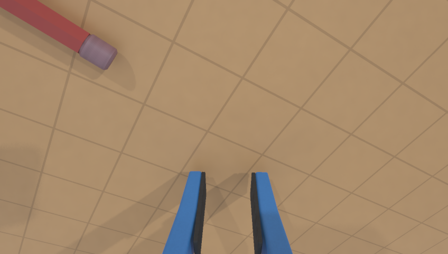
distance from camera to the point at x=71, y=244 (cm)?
19.2 centimeters
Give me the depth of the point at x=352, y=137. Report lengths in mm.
148 millimeters
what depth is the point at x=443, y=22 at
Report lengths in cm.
11.4 centimeters
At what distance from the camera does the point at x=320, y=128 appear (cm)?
14.3 centimeters
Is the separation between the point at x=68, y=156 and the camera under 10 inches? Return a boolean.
true
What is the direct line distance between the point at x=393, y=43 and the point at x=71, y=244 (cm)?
22.2 centimeters
